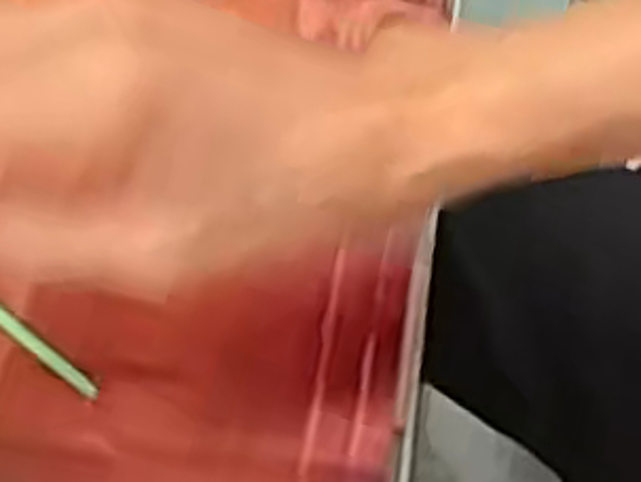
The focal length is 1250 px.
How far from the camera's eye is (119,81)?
1.002 feet

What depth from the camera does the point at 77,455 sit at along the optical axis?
420mm

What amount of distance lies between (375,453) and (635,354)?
0.567ft

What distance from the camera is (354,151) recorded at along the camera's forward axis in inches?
12.80

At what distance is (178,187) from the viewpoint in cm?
31.9

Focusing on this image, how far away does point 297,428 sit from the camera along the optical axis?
16.41 inches

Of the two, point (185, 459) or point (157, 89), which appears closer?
point (157, 89)

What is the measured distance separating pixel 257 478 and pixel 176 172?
0.135 meters

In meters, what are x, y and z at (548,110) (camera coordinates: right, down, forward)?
(0.061, -0.035, 0.330)

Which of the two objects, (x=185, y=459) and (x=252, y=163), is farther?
(x=185, y=459)

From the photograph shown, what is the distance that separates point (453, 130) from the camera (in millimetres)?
329

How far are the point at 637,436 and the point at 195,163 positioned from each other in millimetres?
299

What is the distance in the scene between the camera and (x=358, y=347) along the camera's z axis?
426mm

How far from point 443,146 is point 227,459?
0.144 metres

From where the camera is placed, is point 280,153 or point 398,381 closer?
point 280,153

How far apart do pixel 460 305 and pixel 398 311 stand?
12.2cm

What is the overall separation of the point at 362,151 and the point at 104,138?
0.066 m

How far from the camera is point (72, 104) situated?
0.306 meters

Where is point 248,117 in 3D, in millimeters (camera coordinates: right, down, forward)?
(-18, -31, 316)

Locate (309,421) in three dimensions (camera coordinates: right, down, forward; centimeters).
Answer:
(-0.3, 5.9, 41.7)

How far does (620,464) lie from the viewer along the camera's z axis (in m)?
0.540
